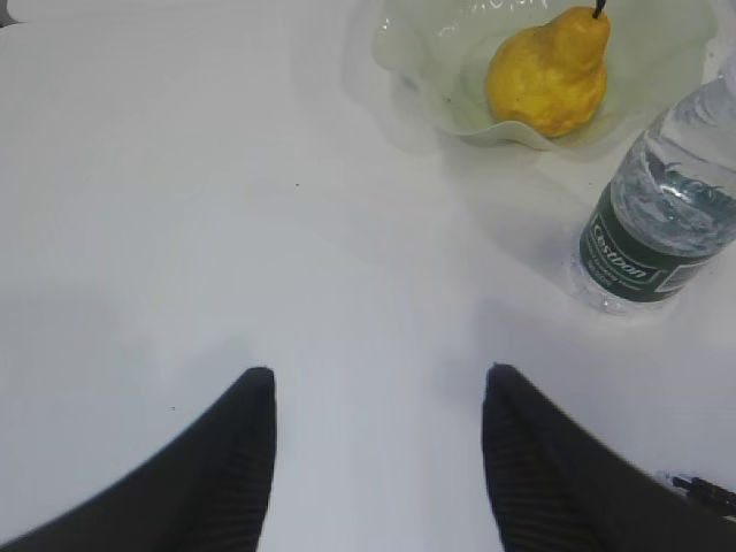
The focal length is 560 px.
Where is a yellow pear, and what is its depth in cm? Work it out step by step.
Position in the image: (545, 81)
Endpoints: (535, 28), (580, 125)
Span in the image = √((580 - 535)² + (125 - 28)²) = 107 px
Actual span ≈ 6.6 cm
Depth = focal length · actual span / span in the image = 560 · 6.6 / 107 = 34.5 cm
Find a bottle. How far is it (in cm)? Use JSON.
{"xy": [662, 217], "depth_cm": 24.0}
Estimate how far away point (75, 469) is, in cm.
31.0
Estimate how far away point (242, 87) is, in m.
0.427
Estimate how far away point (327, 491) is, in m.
0.295
